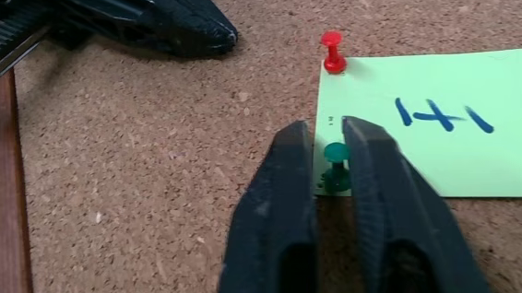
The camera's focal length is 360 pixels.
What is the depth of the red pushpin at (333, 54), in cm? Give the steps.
Physical size: about 1.5 cm
Opposite edges: (331, 32), (336, 74)
Size in pixels = sqrt((336 - 331)^2 + (74 - 32)^2) = 42 px
Distance = focal length * physical size / size in pixels = 360 * 1.5 / 42 = 12.9 cm
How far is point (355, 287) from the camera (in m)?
0.085
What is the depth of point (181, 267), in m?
0.096
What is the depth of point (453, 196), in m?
0.093
